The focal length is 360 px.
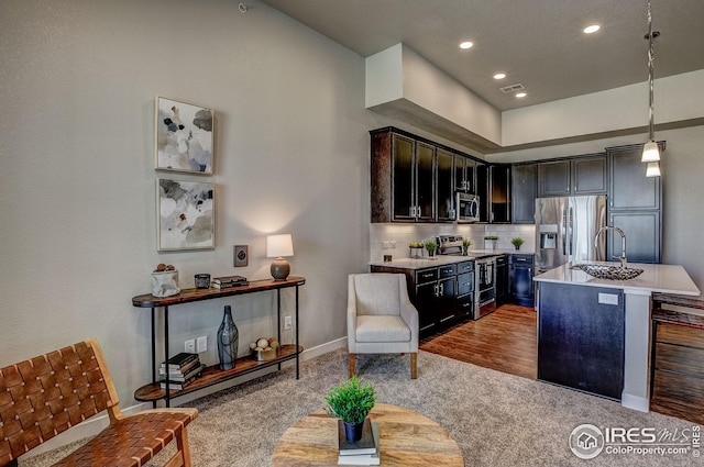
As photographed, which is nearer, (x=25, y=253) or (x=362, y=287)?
(x=25, y=253)

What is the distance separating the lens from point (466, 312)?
5.14 metres

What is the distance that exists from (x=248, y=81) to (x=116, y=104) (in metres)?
1.14

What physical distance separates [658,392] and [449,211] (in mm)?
3146

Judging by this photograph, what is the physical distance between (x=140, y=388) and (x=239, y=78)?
2.58 m

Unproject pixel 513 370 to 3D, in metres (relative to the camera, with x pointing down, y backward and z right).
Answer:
(1.31, -3.41, 1.54)

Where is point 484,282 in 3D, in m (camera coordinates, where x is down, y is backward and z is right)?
(0.78, -5.61, 2.08)

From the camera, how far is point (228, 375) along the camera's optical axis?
106 inches

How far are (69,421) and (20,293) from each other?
926mm

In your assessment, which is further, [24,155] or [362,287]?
[362,287]

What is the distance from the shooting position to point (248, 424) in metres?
2.47

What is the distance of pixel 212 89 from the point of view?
297 cm

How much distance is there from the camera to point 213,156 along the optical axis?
296 centimetres

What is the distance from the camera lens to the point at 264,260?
335 centimetres

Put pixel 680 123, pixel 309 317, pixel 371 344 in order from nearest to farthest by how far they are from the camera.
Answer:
1. pixel 371 344
2. pixel 309 317
3. pixel 680 123

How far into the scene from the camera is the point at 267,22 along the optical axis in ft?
11.0

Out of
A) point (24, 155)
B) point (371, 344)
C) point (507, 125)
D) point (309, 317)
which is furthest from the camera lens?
point (507, 125)

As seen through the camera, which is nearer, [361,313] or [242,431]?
[242,431]

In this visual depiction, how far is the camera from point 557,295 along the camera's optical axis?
10.3 feet

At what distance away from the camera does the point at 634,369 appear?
2.72 meters

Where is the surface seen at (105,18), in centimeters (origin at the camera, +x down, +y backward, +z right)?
(-145, -240, -166)

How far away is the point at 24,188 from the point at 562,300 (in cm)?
398

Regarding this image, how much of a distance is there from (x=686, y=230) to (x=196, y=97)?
6.61 metres
